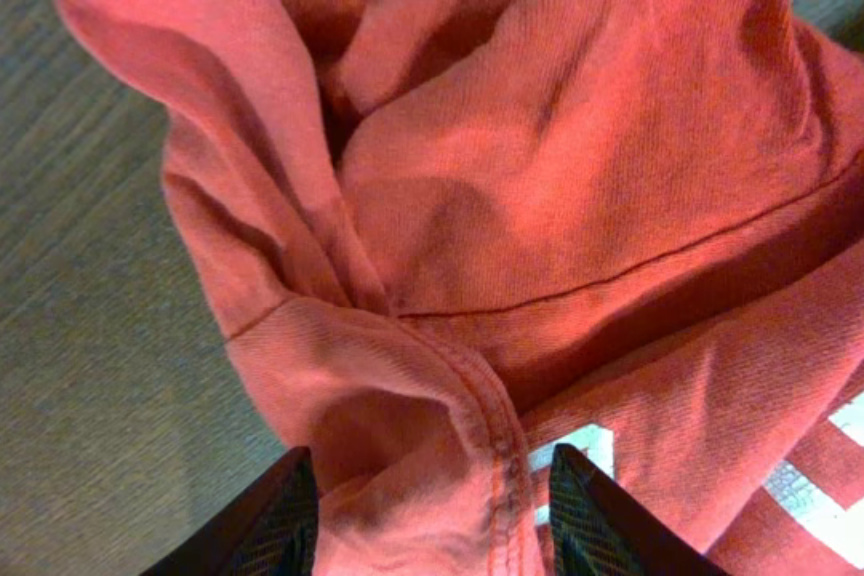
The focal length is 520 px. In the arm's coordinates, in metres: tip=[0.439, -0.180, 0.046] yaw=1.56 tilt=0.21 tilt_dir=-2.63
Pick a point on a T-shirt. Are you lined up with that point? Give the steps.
T-shirt: pixel (560, 218)
Spot straight below the gripper: (431, 472)
Gap right in the image ≈ 0.024 m
Gap up in the image ≈ 0.043 m
Image right, in the arm's axes = (cos(yaw), sin(yaw)) = (cos(1.56), sin(1.56)) = (0.011, 1.000)
Image up, in the arm's axes = (-sin(yaw), cos(yaw)) = (-1.000, 0.011)
Move = gap right × image right + gap up × image up = 0.024 × (0.011, 1.000) + 0.043 × (-1.000, 0.011) = (-0.043, 0.024) m
Goal = tip + move = (0.439, -0.180) + (-0.043, 0.024) = (0.396, -0.156) m
Distance to move = √((-0.043)² + 0.024²) = 0.049 m
Lined up (within 0.02 m)? 0.049 ≥ 0.02, so no
